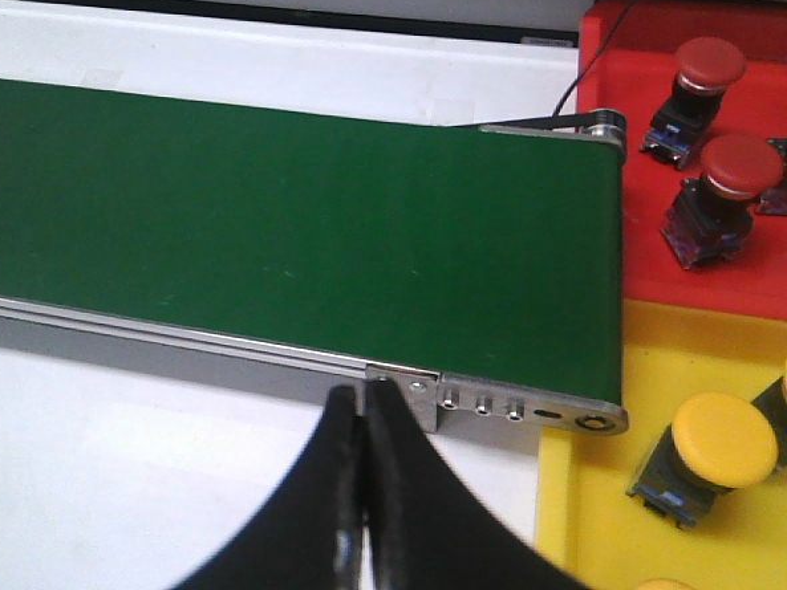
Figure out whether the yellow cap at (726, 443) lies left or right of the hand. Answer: right
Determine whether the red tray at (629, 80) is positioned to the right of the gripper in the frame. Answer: yes
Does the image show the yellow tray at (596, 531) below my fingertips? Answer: yes
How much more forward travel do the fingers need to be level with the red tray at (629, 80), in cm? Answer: approx. 40 centimetres
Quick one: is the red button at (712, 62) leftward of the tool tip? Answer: no
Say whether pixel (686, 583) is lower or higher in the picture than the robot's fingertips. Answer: lower
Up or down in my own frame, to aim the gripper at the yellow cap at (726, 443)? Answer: down
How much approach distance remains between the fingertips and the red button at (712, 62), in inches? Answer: approx. 11 inches
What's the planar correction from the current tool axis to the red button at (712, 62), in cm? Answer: right: 19 centimetres; up: 4 centimetres
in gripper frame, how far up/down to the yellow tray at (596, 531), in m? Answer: down: 0.16 metres
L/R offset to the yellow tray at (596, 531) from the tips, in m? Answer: right: 0.11 metres
